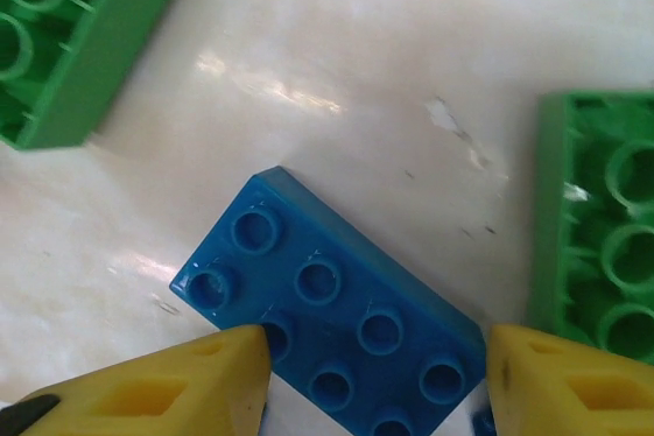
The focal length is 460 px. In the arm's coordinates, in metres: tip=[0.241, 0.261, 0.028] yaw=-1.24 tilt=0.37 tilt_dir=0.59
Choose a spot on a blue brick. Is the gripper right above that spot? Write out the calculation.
Blue brick: pixel (366, 340)
Spot straight below the gripper: (376, 347)
Offset right in the picture ≈ -0.001 m
Offset up in the picture ≈ 0.003 m
Picture right, in the arm's axes = (cos(yaw), sin(yaw)) = (cos(-1.24), sin(-1.24)) = (0.325, -0.946)
Picture up, in the arm's axes = (-sin(yaw), cos(yaw)) = (0.946, 0.325)
Move = offset right × picture right + offset up × picture up = -0.001 × (0.325, -0.946) + 0.003 × (0.946, 0.325) = (0.003, 0.002) m
Goal = tip + move = (0.241, 0.261) + (0.003, 0.002) = (0.244, 0.263) m
Distance to move = √(0.003² + 0.002²) = 0.004 m
Lined up (within 0.02 m)? 0.004 < 0.02, so yes
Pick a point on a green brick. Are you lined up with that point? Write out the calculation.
Green brick: pixel (638, 168)
Spot straight below the gripper: (376, 347)
Offset right in the picture ≈ 0.055 m
Offset up in the picture ≈ 0.036 m
Picture right, in the arm's axes = (cos(yaw), sin(yaw)) = (cos(-1.24), sin(-1.24)) = (0.325, -0.946)
Picture up, in the arm's axes = (-sin(yaw), cos(yaw)) = (0.946, 0.325)
Move = offset right × picture right + offset up × picture up = 0.055 × (0.325, -0.946) + 0.036 × (0.946, 0.325) = (0.052, -0.040) m
Goal = tip + move = (0.241, 0.261) + (0.052, -0.040) = (0.293, 0.221) m
Distance to move = √(0.052² + (-0.040)²) = 0.066 m
Lined up (within 0.02 m)? 0.066 ≥ 0.02, so no
